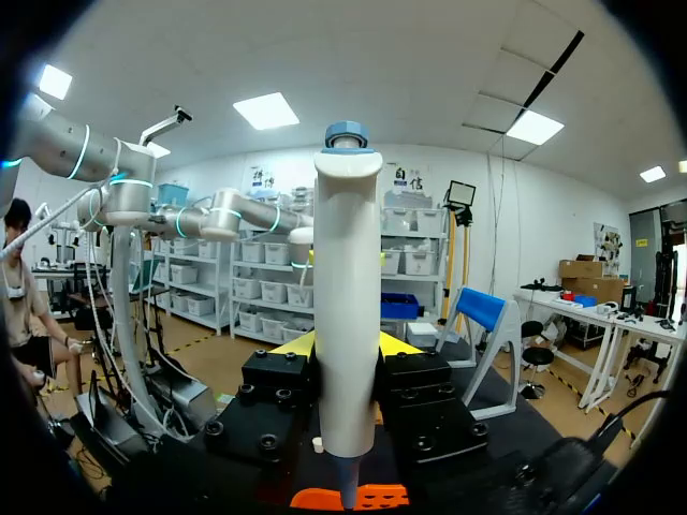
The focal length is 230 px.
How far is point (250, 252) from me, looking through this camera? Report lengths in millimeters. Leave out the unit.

2457

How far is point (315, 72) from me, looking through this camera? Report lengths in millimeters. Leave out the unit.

1495

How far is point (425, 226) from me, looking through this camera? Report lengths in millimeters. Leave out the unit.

2134

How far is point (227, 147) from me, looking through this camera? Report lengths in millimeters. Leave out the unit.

2866

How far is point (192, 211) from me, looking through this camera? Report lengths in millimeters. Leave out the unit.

714

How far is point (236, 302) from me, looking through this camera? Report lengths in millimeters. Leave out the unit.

2616

